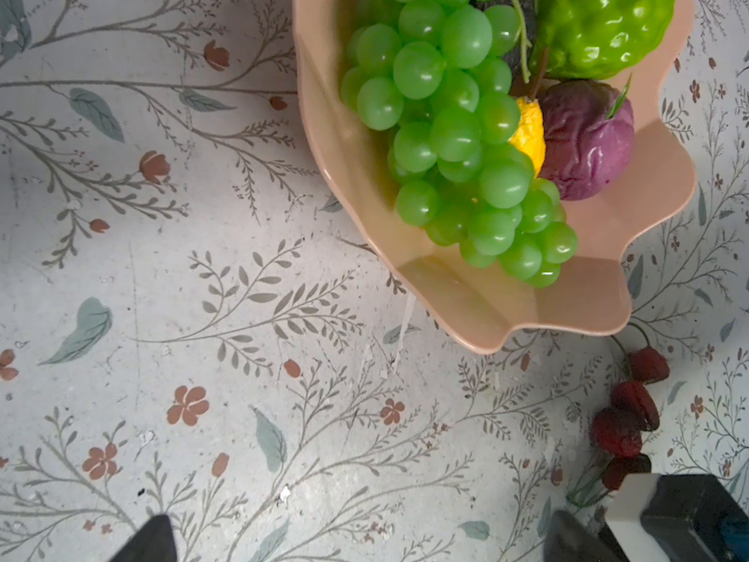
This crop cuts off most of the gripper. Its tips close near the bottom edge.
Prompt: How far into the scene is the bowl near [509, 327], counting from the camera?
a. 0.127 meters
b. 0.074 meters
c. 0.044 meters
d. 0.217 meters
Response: d

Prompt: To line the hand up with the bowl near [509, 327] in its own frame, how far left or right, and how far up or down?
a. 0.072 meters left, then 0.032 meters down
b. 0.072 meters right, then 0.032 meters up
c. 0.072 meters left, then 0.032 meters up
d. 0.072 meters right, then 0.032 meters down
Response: d

